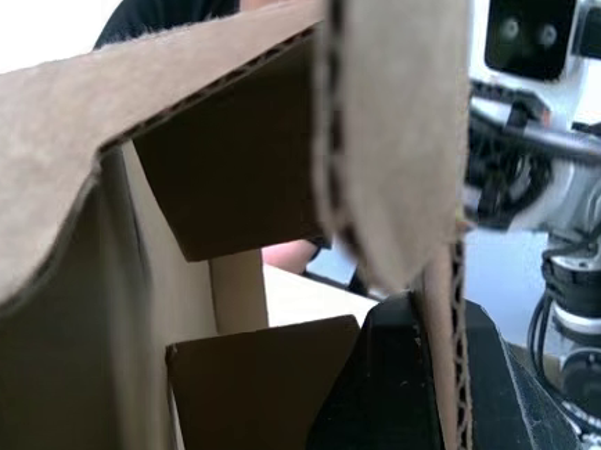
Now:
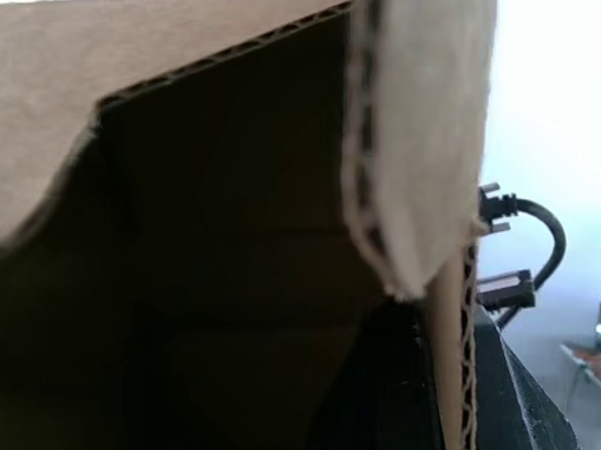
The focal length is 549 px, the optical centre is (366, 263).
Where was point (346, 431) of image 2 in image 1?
on the gripper
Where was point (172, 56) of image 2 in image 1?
on the gripper
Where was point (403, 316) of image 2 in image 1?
on the gripper
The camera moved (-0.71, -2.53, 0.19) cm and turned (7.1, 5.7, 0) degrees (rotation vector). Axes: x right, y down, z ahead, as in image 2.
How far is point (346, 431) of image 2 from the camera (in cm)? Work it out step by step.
In image 1: it moves with the camera, so can't triangulate
Estimated depth ≈ 6.6 cm
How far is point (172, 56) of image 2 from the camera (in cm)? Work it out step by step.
In image 1: it moves with the camera, so can't triangulate
Estimated depth ≈ 5.9 cm
